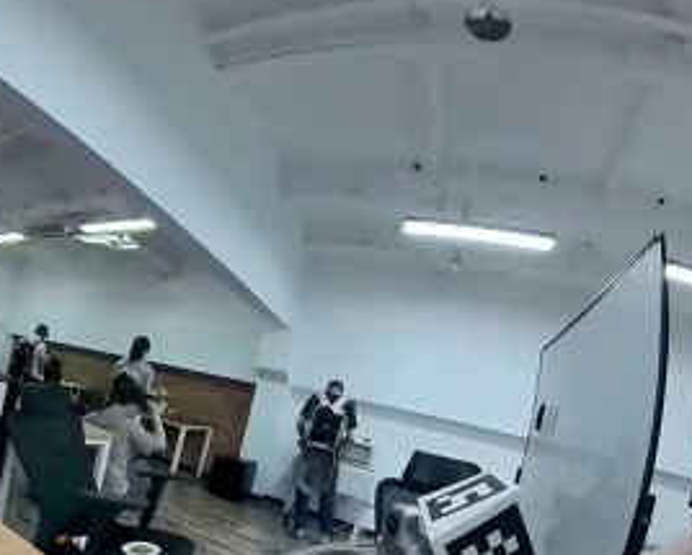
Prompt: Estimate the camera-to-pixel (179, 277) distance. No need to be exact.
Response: It's 5.2 m away.

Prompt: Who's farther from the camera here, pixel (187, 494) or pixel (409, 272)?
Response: My answer is pixel (409, 272).

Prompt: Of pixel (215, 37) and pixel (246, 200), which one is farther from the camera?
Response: Pixel (246, 200), by depth.

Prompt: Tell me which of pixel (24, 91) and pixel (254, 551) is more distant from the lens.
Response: Looks like pixel (254, 551).

